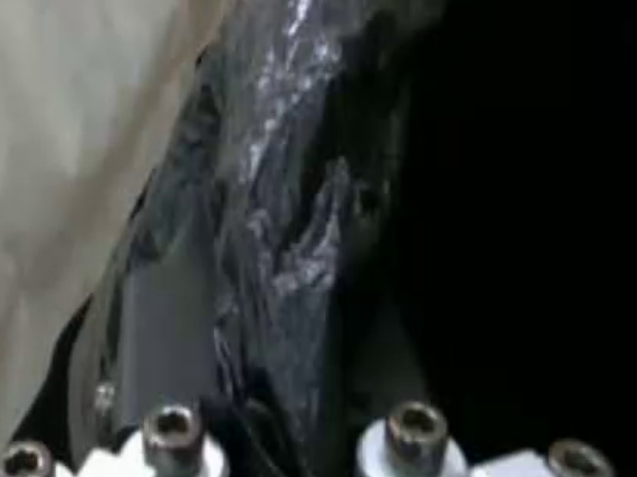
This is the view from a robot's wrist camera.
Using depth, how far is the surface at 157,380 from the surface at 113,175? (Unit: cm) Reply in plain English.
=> The surface at 157,380 and the surface at 113,175 sit about 39.1 cm from each other.
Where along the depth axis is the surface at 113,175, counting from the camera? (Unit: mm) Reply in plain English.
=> The range from the camera to the surface at 113,175 is 473 mm.
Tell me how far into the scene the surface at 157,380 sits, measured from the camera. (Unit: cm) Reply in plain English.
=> From the lens, the surface at 157,380 is about 10.0 cm away.
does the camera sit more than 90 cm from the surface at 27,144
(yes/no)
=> no
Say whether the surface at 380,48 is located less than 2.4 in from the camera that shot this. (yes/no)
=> no
